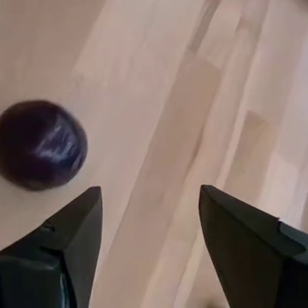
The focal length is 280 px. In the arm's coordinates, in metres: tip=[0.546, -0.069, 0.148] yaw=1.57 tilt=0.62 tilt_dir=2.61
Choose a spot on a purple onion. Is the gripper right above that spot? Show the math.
Purple onion: pixel (37, 145)
Where the gripper would land: (77, 202)
Error right in the image ≈ -0.038 m
Error up in the image ≈ 0.037 m
Image right, in the arm's axes = (cos(yaw), sin(yaw)) = (cos(1.57), sin(1.57)) = (0.001, 1.000)
Image up, in the arm's axes = (-sin(yaw), cos(yaw)) = (-1.000, 0.001)
Move = error right · image right + error up · image up = -0.038 · (0.001, 1.000) + 0.037 · (-1.000, 0.001) = (-0.037, -0.038) m
Goal = tip + move = (0.546, -0.069) + (-0.037, -0.038) = (0.509, -0.107) m
Distance to move = √((-0.037)² + (-0.038)²) = 0.053 m
Lined up (within 0.02 m)? 0.053 ≥ 0.02, so no
